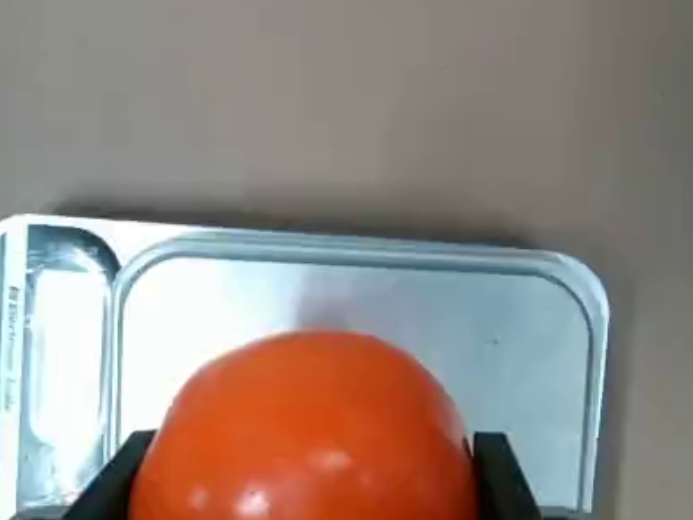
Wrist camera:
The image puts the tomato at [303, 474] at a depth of 11.9 cm.
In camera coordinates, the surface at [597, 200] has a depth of 23.1 cm.
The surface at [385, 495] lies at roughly 12.0 cm from the camera.
